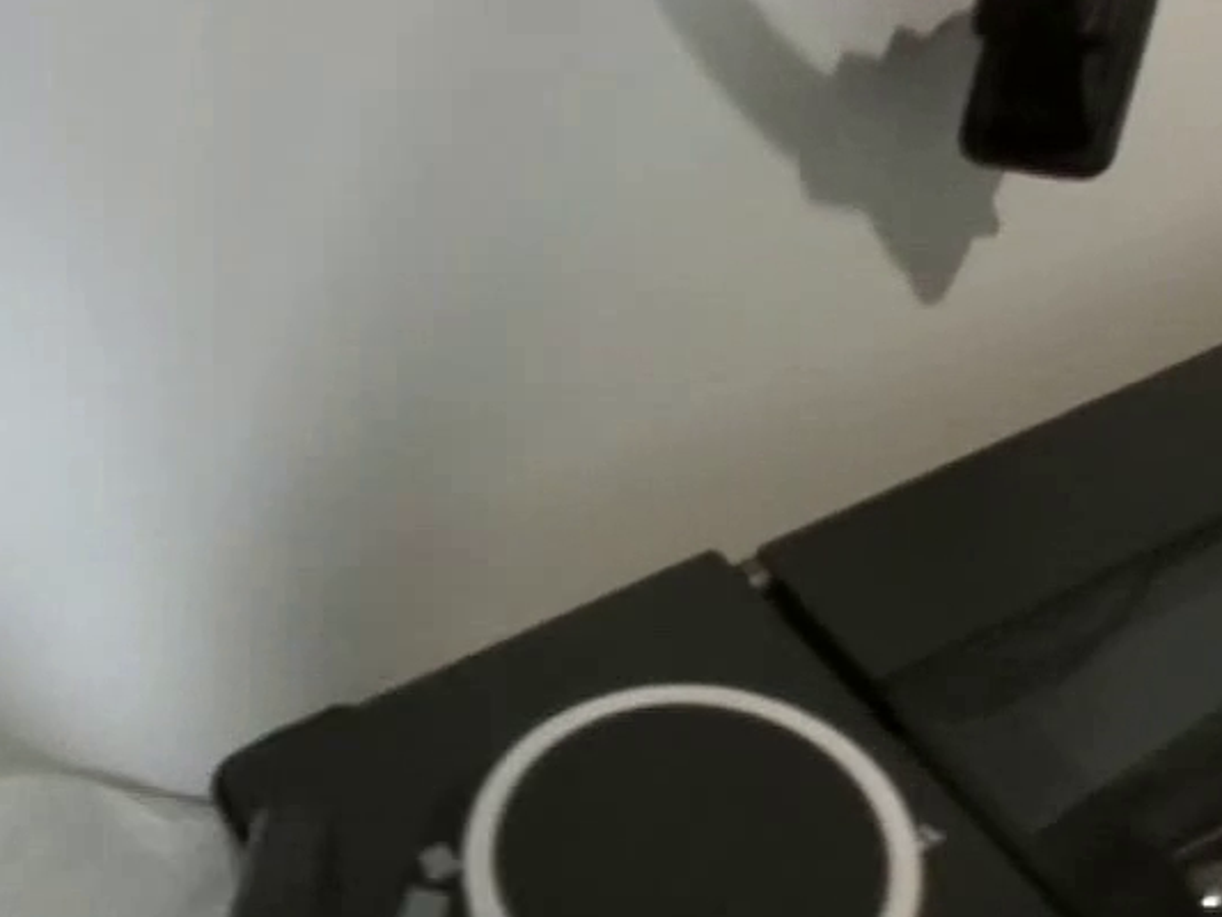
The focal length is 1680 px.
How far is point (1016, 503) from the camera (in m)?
0.210
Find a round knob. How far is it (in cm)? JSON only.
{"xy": [688, 849], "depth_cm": 16.0}
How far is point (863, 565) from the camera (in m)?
0.203
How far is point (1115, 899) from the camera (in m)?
0.171
